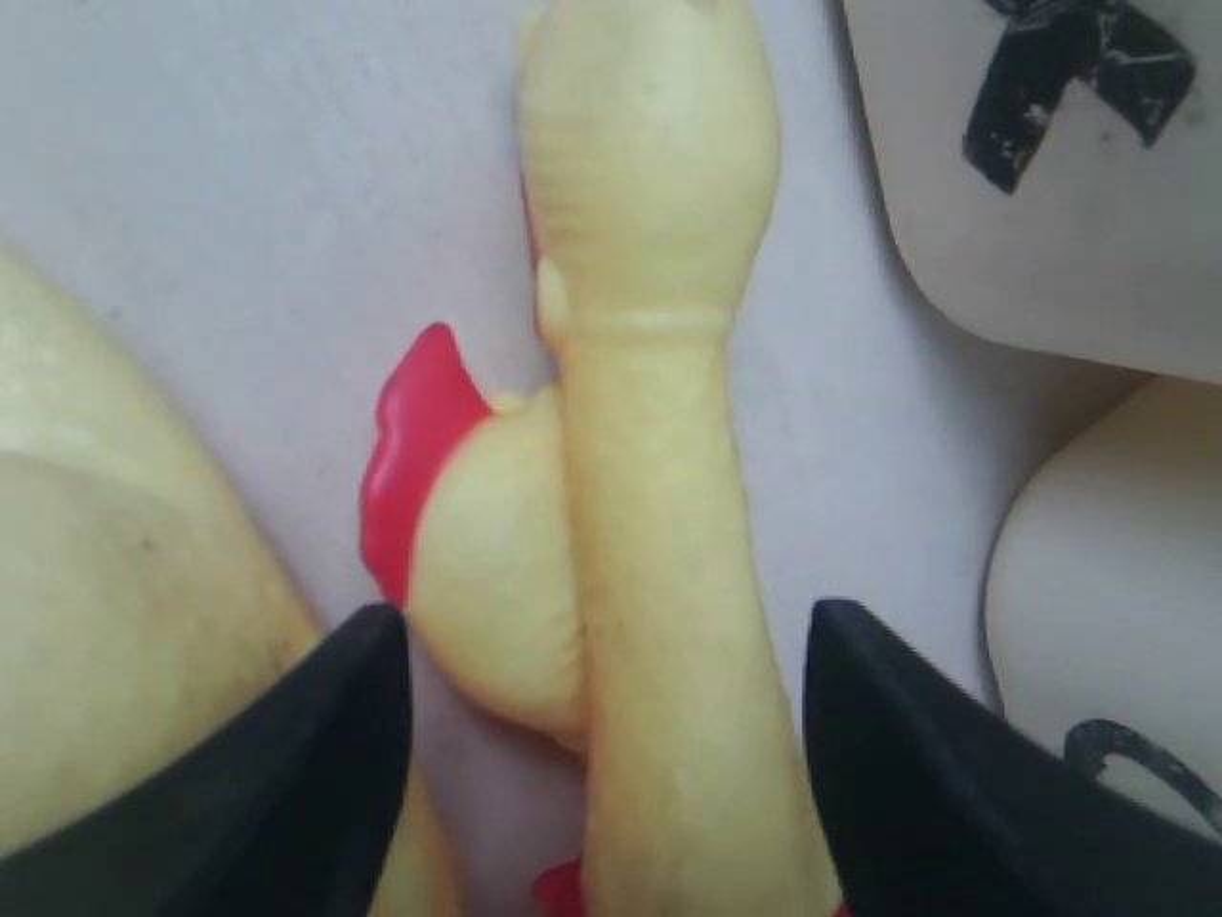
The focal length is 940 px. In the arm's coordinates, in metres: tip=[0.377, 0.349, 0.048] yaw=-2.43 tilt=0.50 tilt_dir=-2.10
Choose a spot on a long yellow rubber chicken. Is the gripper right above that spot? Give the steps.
Long yellow rubber chicken: at (149, 616)
Spot straight below the gripper: (515, 589)
Offset right in the picture ≈ -0.051 m
Offset up in the picture ≈ 0.013 m (measured in the arm's xy plane; from this camera angle, the point appears below the landing spot)
Picture right, in the arm's axes = (cos(yaw), sin(yaw)) = (cos(-2.43), sin(-2.43)) = (-0.757, -0.653)
Picture up, in the arm's axes = (-sin(yaw), cos(yaw)) = (0.653, -0.757)
Move = offset right * picture right + offset up * picture up = -0.051 * (-0.757, -0.653) + 0.013 * (0.653, -0.757) = (0.047, 0.023) m
Target = tip + move = (0.377, 0.349) + (0.047, 0.023) = (0.424, 0.372) m
Distance to move = sqrt(0.047^2 + 0.023^2) = 0.052 m
Lined up (within 0.02 m)? 0.052 >= 0.02, so no
